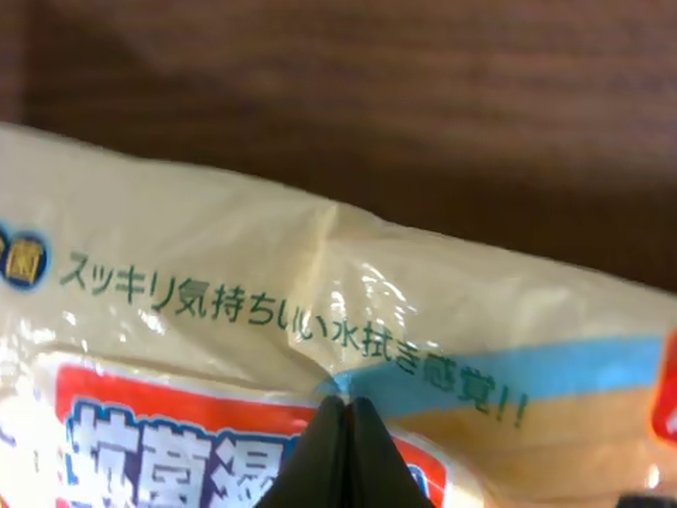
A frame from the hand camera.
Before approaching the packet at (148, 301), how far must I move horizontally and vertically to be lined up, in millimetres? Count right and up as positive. (-41, 22)
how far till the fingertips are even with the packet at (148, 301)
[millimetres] 11
